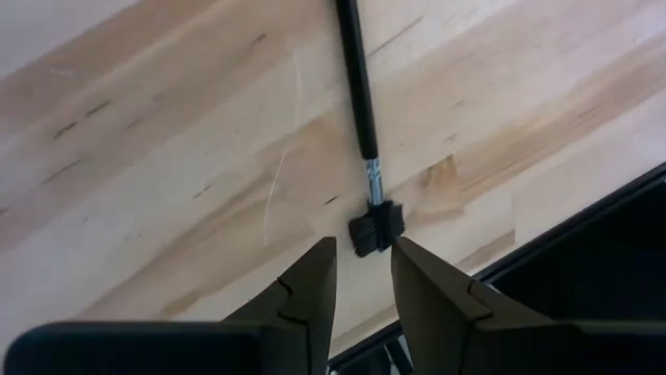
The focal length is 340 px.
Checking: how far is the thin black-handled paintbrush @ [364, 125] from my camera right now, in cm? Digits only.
10.8

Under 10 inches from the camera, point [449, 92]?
Yes

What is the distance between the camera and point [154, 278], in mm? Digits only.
121

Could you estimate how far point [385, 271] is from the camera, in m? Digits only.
0.167

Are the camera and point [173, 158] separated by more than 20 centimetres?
No

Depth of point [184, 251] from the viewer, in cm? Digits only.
11.8

